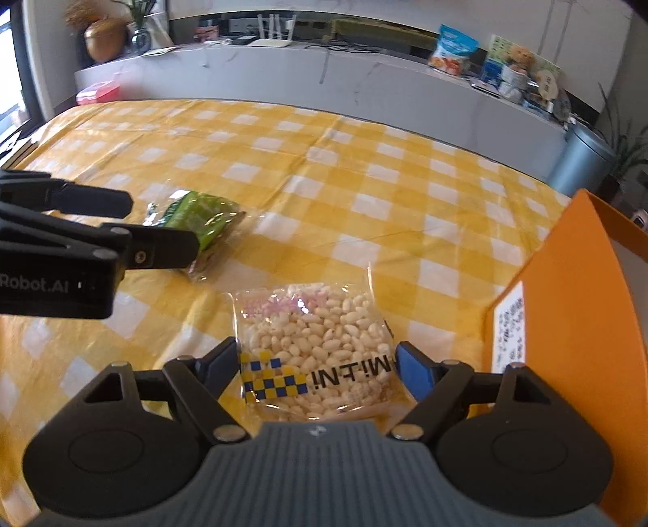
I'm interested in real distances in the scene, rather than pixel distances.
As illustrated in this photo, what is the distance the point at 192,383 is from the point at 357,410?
0.223 ft

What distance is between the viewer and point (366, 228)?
0.23 metres

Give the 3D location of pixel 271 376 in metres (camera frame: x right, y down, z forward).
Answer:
(-0.019, 0.041, 0.117)

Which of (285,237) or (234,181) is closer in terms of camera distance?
(285,237)

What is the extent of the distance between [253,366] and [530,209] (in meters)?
0.33

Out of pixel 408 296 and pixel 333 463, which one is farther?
pixel 408 296

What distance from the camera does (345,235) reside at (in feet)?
0.73

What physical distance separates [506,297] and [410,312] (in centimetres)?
6.3

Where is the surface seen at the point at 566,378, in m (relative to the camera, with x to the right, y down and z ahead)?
(0.093, 0.039, 0.081)

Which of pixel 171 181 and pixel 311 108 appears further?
pixel 311 108

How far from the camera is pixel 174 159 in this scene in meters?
0.28

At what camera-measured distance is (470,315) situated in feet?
0.61

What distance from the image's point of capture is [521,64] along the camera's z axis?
2.916 ft

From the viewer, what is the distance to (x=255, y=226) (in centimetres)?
22.1

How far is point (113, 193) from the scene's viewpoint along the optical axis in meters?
0.15

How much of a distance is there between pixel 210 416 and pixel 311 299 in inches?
3.31

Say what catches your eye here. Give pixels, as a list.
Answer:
- clear puffed-rice packet (314, 349)

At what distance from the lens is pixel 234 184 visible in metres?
0.25
